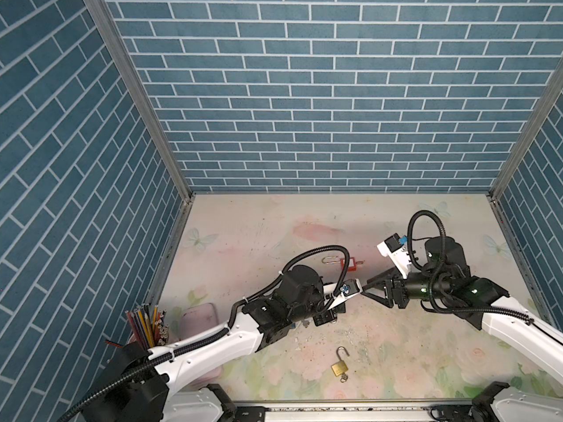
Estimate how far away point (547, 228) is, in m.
0.988
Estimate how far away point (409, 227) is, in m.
0.652
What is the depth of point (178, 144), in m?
1.108
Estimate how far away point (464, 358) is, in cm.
85.7
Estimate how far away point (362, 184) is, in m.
1.243
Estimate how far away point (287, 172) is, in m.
1.197
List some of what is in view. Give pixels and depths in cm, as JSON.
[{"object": "large brass padlock", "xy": [340, 368], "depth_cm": 84.2}]
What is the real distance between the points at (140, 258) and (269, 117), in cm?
58.3
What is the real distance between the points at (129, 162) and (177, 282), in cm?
38.0
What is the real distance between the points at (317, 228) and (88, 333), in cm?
68.5
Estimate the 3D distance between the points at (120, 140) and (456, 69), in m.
0.949
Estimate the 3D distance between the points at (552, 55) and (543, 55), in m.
0.030
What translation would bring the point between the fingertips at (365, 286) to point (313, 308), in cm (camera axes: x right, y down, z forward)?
-11.5, 3.6, -5.1
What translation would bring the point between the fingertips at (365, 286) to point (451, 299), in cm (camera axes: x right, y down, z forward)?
14.0, -0.6, -15.1
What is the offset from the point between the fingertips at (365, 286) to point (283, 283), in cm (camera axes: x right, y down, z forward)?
-17.1, -2.9, -12.1
